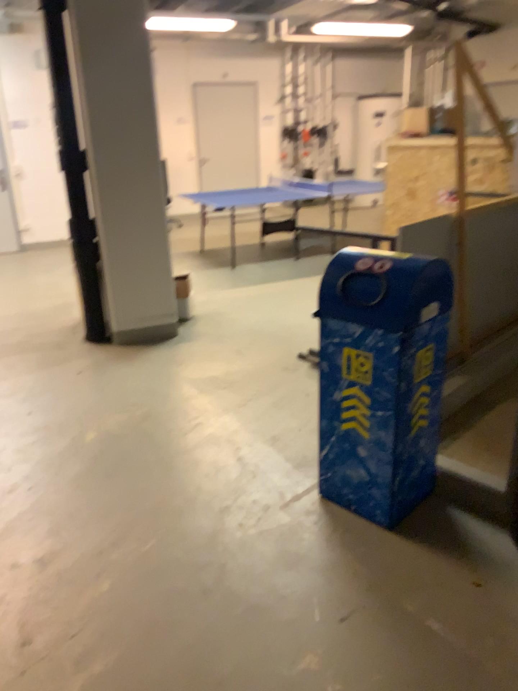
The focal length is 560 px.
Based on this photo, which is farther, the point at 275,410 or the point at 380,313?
the point at 275,410

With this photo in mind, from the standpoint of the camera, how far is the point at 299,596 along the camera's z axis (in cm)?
199

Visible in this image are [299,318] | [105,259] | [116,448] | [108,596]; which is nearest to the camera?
[108,596]

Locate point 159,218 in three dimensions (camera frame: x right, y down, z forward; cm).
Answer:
(-74, -89, 423)

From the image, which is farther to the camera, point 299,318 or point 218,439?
point 299,318

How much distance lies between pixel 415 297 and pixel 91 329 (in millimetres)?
3008

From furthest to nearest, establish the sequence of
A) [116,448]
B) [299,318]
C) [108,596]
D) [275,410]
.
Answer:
[299,318] > [275,410] > [116,448] > [108,596]

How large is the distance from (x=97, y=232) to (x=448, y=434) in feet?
8.96

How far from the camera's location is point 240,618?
6.27 feet

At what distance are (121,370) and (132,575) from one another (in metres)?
2.05

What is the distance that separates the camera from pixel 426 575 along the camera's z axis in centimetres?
206

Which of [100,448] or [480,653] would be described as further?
[100,448]

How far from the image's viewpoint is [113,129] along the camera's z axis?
389 centimetres

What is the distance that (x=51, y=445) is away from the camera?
3.05 m

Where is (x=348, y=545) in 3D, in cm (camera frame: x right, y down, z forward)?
(36, 82, 222)

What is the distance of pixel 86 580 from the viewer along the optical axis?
2096 mm

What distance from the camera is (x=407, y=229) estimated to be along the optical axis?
3.56m

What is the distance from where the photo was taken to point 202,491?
2594mm

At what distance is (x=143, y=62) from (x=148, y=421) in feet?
8.01

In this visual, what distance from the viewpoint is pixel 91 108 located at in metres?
3.77

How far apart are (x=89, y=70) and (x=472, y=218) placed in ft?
9.01

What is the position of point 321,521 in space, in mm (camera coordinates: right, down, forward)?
(265, 767, 2365)

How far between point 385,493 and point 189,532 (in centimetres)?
82
